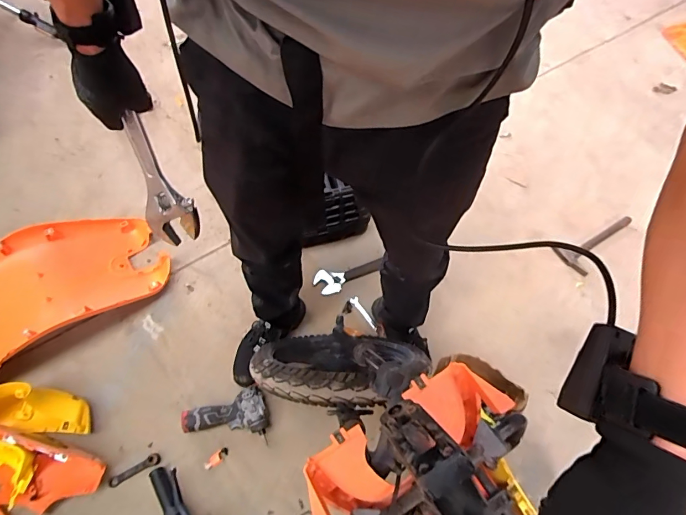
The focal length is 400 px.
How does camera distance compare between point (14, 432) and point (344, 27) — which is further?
point (14, 432)

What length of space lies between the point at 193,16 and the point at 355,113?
0.559 feet

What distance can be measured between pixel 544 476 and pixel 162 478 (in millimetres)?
893

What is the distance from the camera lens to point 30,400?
87.1 centimetres

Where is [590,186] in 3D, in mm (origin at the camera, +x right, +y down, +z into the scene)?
(791, -229, 1391)

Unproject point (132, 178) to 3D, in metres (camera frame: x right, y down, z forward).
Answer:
(-0.674, -0.254, 1.227)

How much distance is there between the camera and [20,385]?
0.92 meters

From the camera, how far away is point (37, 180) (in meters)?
1.25

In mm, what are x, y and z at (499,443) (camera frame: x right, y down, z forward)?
(221, 267, 603)

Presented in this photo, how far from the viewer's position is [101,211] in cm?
119.1

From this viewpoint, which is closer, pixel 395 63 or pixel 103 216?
pixel 395 63

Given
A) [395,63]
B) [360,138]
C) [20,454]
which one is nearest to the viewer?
[395,63]

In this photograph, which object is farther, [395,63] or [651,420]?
[395,63]

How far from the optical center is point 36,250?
40.73 inches

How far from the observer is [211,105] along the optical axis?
1.448 ft

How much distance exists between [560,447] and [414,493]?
2.121 ft

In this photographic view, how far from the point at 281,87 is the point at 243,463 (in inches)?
35.76

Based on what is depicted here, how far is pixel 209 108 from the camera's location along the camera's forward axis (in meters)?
0.45

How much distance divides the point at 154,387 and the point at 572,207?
4.377ft

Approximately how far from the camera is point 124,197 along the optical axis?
1210 millimetres

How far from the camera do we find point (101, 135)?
4.299 ft

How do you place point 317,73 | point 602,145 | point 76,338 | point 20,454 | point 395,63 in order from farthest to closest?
point 602,145, point 76,338, point 20,454, point 317,73, point 395,63

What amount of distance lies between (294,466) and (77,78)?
0.92m
